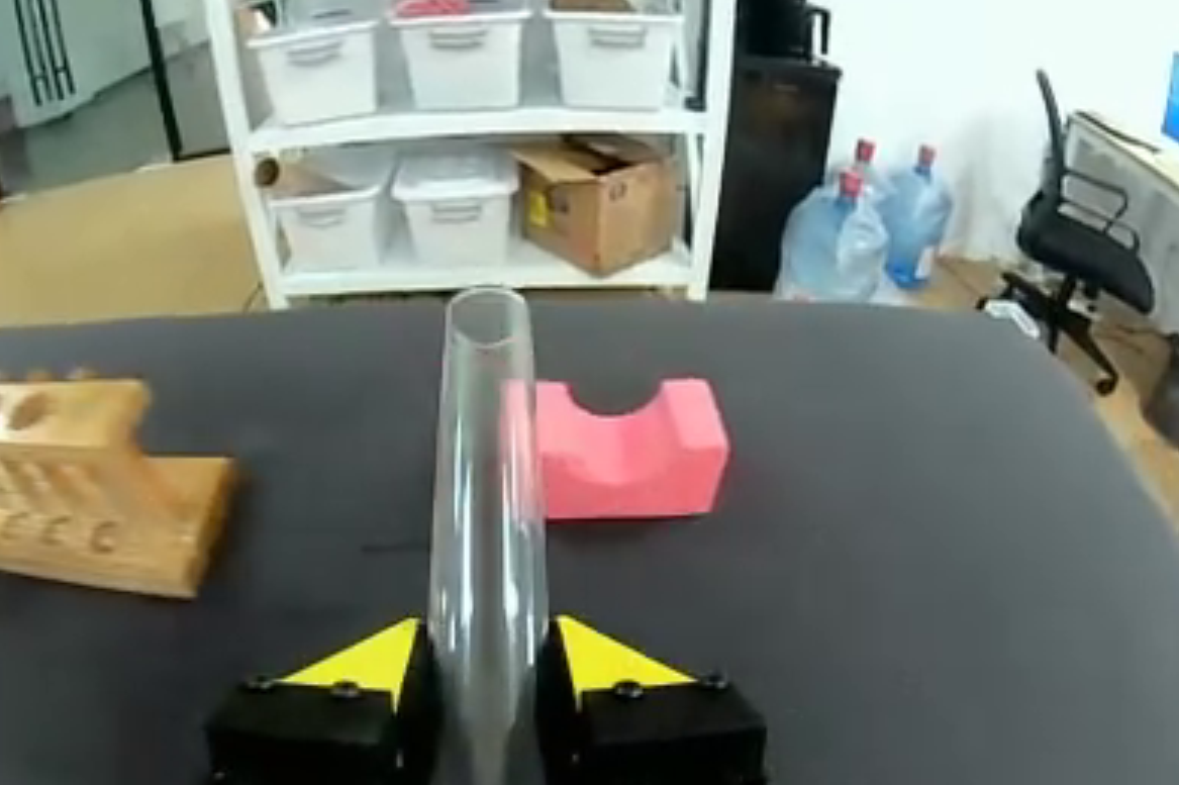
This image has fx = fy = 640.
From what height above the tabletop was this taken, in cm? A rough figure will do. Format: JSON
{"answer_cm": 21}
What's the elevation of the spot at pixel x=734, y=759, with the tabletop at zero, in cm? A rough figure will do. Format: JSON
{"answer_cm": 13}
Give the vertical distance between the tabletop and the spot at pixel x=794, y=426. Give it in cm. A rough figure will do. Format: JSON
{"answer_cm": 0}
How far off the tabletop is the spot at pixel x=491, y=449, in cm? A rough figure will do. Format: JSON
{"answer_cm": 11}
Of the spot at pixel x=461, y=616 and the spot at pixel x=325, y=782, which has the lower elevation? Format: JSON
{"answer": "spot at pixel x=461, y=616"}
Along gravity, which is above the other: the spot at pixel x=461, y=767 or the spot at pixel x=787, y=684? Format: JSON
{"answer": "spot at pixel x=461, y=767"}
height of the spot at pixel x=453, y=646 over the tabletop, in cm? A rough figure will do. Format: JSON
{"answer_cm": 10}
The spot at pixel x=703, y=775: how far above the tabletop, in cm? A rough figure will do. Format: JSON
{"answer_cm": 12}
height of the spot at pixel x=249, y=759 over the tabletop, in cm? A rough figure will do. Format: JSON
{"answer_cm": 13}
